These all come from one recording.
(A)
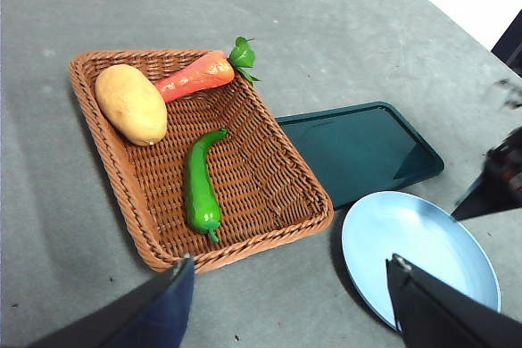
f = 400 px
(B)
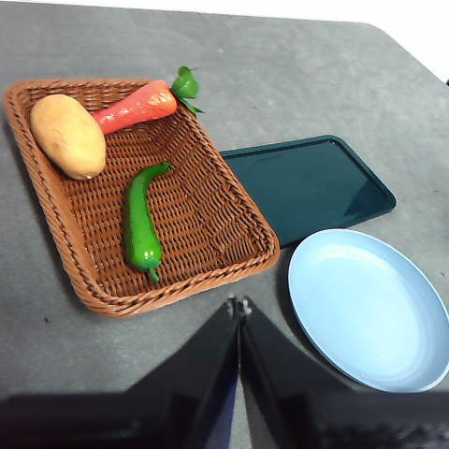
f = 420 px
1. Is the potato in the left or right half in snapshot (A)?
left
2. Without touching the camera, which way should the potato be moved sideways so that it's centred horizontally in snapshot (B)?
right
